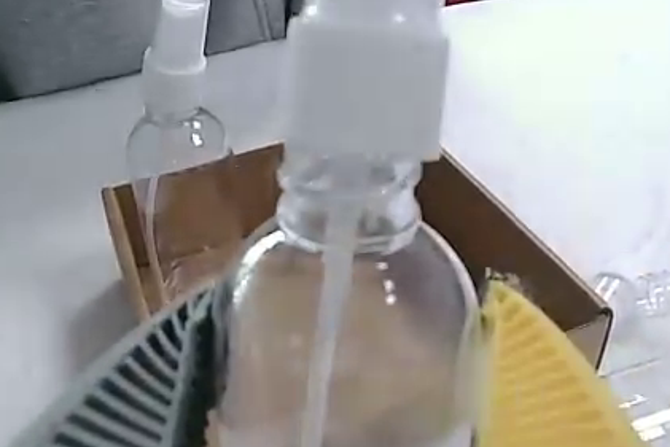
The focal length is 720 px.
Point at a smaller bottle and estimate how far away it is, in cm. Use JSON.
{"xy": [179, 151], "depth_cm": 27.9}
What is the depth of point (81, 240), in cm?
39.0
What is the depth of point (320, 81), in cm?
8.9
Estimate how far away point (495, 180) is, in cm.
41.2
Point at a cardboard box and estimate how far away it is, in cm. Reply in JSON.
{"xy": [462, 209], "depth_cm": 32.9}
